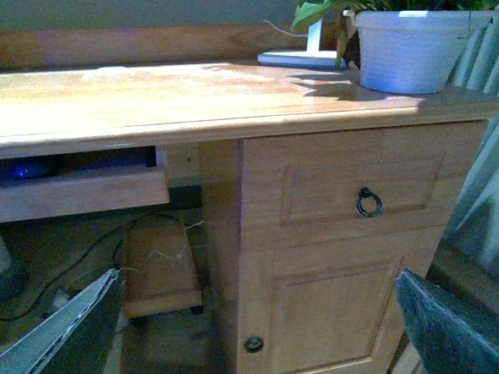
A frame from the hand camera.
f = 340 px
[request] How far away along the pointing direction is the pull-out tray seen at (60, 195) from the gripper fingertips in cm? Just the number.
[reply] 27.0
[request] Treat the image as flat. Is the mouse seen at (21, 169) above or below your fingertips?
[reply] above
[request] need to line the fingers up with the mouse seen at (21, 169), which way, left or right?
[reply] left
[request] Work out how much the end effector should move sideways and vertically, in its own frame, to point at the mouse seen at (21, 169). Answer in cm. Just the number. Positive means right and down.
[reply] [-25.0, 8.7]
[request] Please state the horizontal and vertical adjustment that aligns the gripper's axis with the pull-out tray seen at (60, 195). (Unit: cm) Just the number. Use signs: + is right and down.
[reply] [-20.6, 11.4]
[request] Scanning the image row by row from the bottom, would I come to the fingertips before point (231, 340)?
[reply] no
